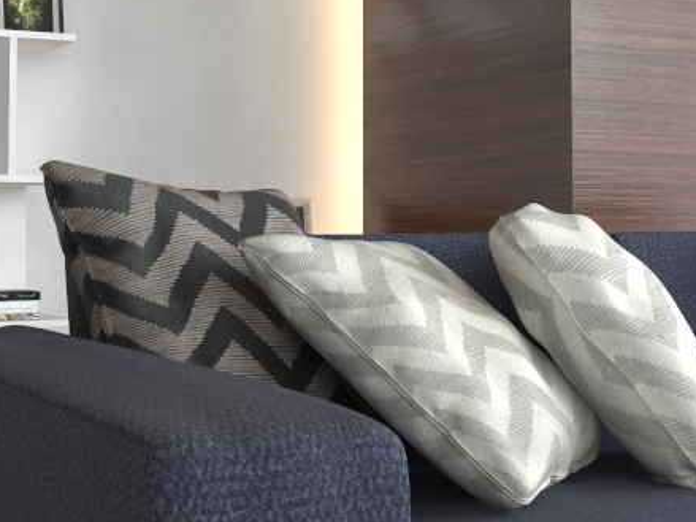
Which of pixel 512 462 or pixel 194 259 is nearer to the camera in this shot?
pixel 512 462

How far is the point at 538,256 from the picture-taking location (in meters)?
1.64

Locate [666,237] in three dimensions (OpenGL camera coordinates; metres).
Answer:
(0.49, 0.04, -2.14)

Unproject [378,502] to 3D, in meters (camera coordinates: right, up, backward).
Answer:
(0.02, -0.15, -0.90)

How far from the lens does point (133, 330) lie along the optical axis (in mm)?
1489

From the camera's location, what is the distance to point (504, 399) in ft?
4.98

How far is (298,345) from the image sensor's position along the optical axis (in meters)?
1.63

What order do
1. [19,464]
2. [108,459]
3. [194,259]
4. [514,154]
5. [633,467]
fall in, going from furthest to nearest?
[514,154]
[633,467]
[194,259]
[19,464]
[108,459]

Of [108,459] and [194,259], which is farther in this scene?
[194,259]

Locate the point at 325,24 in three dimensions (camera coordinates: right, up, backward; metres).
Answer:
(-0.07, 0.72, -4.21)

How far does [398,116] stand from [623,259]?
2.28 m

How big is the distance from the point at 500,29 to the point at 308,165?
927 mm

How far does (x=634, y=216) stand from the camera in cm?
330

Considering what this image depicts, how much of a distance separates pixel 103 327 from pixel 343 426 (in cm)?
64

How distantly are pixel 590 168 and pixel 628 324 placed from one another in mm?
1638

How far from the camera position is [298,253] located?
1.54 m

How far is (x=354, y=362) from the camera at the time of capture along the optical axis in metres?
1.51

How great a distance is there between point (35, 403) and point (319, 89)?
3184mm

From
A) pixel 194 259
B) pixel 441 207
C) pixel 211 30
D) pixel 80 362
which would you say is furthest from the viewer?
pixel 211 30

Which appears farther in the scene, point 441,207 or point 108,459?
point 441,207

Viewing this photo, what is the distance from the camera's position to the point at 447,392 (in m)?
1.48

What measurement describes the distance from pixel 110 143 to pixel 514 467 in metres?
2.67

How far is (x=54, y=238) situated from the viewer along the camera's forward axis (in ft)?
12.6
